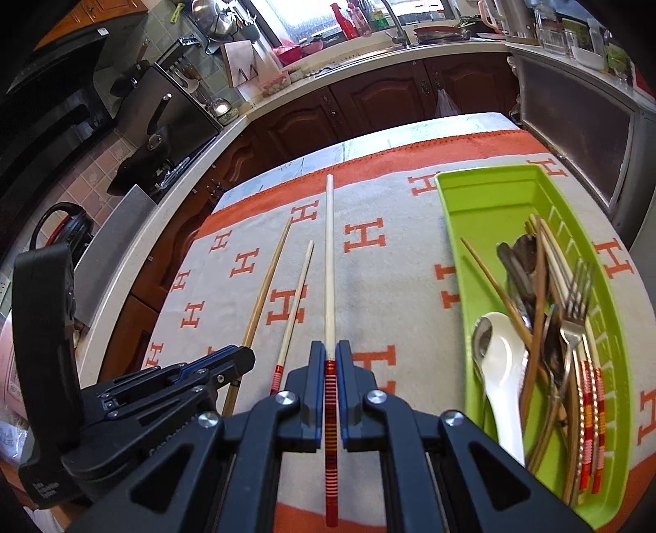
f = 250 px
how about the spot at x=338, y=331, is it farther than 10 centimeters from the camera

Yes

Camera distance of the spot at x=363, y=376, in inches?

3.7 inches

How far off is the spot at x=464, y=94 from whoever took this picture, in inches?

25.0 inches

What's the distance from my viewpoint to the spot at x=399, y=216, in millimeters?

263 millimeters

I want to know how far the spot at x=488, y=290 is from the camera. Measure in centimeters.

17.3 centimeters

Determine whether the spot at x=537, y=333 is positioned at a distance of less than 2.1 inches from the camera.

No

